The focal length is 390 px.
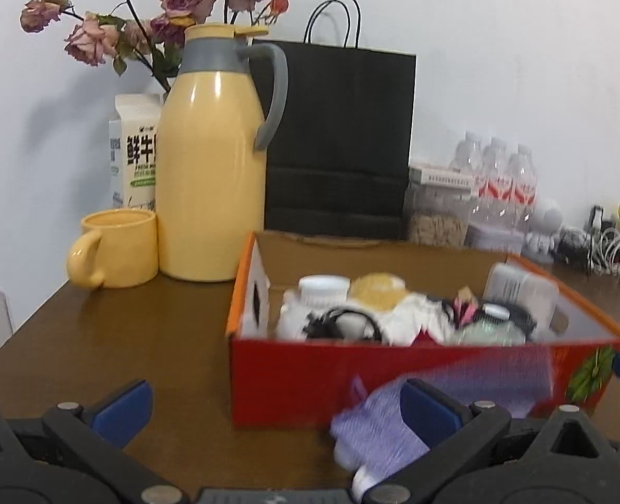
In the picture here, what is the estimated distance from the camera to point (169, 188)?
43.0 cm

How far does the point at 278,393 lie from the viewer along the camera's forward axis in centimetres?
22.1

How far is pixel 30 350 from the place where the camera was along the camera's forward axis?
27.6cm

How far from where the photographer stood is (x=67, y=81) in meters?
0.584

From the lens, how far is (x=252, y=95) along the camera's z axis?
1.424ft

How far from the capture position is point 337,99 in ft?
1.835

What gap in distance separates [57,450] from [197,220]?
1.247 ft

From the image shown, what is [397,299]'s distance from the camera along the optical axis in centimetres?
31.1

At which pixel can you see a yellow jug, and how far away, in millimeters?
(214, 172), 423 millimeters

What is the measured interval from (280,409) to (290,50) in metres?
0.509

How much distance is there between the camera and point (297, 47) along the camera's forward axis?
1.760 feet

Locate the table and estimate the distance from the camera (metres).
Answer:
[133,350], 0.304 metres

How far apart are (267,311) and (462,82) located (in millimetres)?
590

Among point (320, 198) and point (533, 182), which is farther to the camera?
point (533, 182)

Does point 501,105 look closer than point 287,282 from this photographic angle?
No

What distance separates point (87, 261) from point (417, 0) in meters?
0.705

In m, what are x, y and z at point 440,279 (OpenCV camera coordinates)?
(0.159, 0.031, 0.458)

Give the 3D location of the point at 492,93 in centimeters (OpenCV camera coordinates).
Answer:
(37.0, -32.2, 67.6)

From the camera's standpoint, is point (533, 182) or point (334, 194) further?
point (533, 182)
